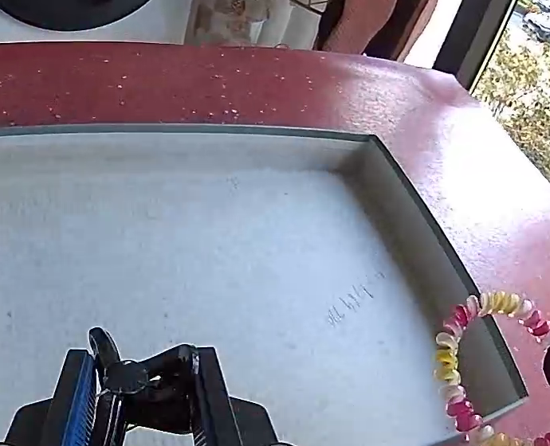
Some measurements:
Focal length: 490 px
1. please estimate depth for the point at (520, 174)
approx. 48.1 centimetres
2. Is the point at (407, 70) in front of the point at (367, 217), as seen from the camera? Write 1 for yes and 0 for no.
0
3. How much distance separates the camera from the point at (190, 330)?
approx. 22.9 centimetres
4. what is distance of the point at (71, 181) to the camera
approx. 26.7 centimetres
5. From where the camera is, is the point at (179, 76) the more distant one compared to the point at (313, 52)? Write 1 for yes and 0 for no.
0
